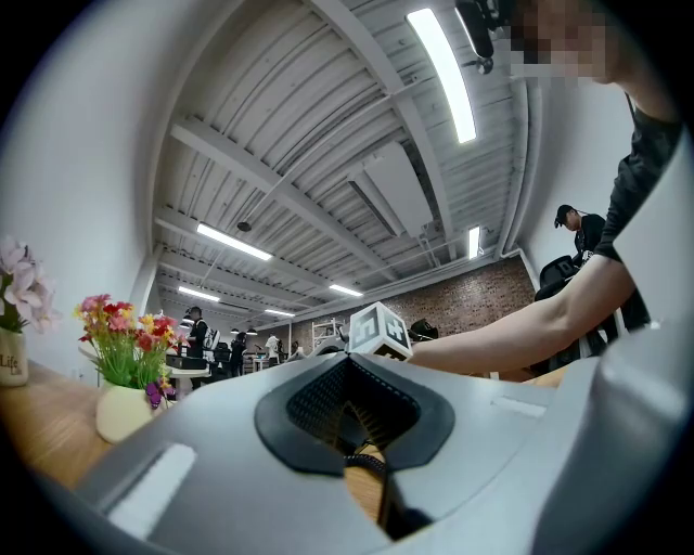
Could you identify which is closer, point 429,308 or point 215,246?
point 215,246

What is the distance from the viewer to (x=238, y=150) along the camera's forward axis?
1452 millimetres

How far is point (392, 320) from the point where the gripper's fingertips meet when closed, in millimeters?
115

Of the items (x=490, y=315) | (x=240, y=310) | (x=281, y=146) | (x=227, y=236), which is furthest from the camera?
(x=240, y=310)

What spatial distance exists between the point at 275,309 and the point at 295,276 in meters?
2.34

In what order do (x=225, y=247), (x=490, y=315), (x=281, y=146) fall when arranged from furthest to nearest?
(x=490, y=315)
(x=225, y=247)
(x=281, y=146)

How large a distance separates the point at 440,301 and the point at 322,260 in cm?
329.1

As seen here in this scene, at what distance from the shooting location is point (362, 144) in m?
1.70

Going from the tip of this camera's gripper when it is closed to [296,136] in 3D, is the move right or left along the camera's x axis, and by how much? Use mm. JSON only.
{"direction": "left", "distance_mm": 598}

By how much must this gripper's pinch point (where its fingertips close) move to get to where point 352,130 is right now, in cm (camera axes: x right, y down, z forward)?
(6.6, -175.0, 142.7)

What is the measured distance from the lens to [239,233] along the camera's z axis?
2845 millimetres

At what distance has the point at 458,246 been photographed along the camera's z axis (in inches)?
134.11

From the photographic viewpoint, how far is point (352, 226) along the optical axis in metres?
3.01

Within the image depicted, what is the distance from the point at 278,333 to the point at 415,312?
4658mm

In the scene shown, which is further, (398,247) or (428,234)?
(398,247)

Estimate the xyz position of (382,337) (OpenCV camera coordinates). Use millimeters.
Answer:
(40, 69, 175)

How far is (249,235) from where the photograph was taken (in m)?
2.96

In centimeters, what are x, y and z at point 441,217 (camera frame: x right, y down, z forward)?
(157.2, -96.9, 239.8)

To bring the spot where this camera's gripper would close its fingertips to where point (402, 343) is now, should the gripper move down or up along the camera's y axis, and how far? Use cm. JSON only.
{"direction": "down", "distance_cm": 3.2}

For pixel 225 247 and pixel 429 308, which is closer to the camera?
pixel 225 247

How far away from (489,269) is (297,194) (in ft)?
15.43

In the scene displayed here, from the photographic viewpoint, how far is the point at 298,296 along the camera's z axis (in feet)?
18.06

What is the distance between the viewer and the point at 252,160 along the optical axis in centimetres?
160.1

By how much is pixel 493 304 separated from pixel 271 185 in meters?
5.11

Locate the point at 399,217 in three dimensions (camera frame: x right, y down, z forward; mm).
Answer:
(818, -906, 2382)

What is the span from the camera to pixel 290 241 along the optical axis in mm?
3216

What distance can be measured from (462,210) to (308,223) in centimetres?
285.5
